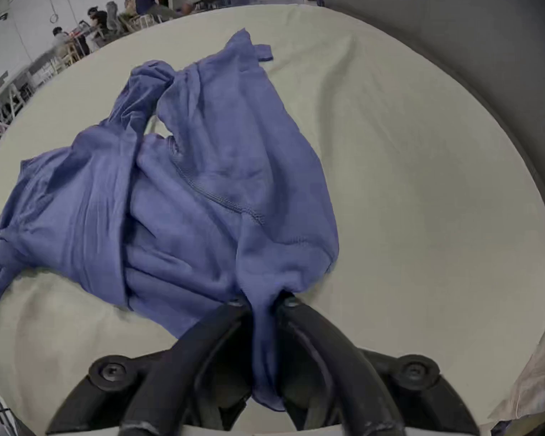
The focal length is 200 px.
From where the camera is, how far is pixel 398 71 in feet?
0.86

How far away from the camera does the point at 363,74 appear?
24.1 centimetres

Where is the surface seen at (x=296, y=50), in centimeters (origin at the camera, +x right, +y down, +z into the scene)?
(4.7, -29.6, 27.9)

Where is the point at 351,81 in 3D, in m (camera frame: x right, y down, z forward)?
(0.114, -0.188, 0.228)

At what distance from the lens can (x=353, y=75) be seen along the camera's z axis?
238 millimetres

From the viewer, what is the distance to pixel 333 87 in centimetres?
21.7

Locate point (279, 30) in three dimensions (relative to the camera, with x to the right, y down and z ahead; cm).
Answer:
(2.4, -44.4, 34.8)

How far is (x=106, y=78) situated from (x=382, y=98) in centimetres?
56.1

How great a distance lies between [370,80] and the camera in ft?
0.77

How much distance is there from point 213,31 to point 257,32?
0.13 metres

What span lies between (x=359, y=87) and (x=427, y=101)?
0.12 metres

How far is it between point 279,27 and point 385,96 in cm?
38.4

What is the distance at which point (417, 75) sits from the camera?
266 millimetres

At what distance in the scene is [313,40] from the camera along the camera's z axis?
1.031ft

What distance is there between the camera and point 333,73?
0.777 ft

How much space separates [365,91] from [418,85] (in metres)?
0.15

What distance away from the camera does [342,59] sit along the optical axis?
0.27 m
